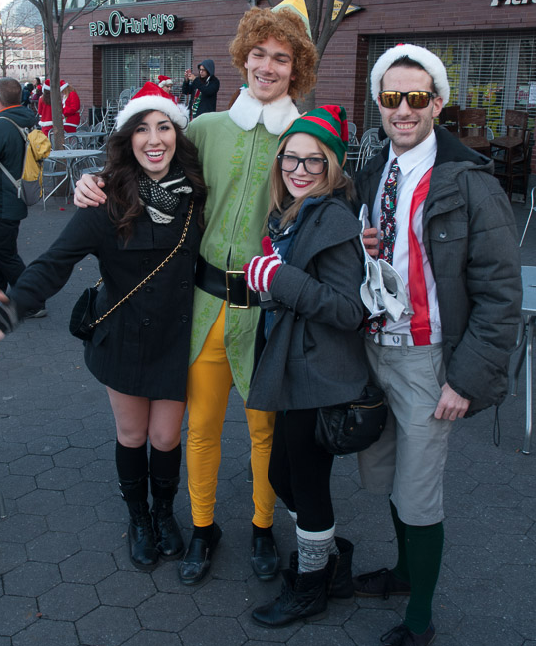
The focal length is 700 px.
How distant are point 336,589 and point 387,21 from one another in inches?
537

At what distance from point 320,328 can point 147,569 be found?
1.30 meters

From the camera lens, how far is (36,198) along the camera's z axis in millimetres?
5630

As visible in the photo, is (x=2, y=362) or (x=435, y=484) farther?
(x=2, y=362)

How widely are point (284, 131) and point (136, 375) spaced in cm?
102

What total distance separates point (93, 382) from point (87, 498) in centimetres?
143

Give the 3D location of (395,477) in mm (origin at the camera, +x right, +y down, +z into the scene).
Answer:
(414, 502, 2280)

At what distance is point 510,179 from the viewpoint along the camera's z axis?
11067 mm

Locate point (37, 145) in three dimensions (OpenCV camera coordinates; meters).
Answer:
(-1.90, -1.46, 5.67)

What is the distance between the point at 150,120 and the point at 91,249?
1.63 ft

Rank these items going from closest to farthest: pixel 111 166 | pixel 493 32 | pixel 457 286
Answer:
pixel 457 286 → pixel 111 166 → pixel 493 32

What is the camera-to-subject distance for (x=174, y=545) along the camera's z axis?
285cm

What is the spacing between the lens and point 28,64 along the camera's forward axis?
49344 mm

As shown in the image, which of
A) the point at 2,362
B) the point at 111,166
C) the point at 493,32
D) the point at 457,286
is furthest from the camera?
the point at 493,32

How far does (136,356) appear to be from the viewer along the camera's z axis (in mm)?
2533

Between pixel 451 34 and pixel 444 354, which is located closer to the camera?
pixel 444 354

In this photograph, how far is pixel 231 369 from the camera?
2.58 meters

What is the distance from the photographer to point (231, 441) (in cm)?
389

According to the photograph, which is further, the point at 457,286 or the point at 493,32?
the point at 493,32

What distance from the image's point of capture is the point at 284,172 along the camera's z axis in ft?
7.39

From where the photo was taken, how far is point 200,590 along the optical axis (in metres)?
2.68

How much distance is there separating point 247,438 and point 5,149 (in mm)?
3207

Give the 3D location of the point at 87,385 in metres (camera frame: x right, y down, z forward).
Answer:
(-1.18, 0.41, 4.56)
